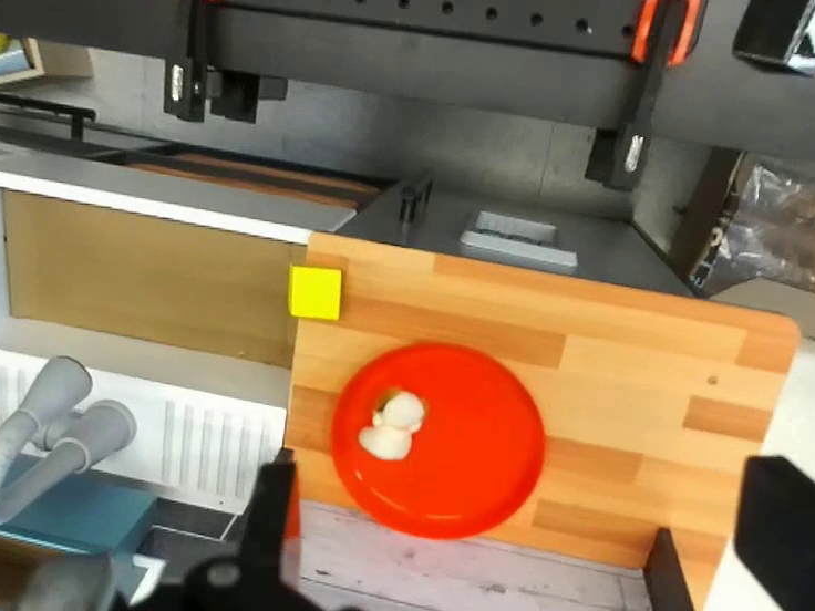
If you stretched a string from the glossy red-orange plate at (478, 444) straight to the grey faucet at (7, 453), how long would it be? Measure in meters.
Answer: 0.374 meters.
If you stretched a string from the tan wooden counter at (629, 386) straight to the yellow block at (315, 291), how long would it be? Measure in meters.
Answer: 0.269 meters.
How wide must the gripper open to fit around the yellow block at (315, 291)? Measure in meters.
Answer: 0.044 meters.
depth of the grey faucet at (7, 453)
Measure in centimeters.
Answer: 59.6 centimeters.
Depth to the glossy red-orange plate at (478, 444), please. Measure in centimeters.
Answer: 70.4 centimeters.
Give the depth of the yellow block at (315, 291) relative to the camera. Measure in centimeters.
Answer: 66.4 centimeters.
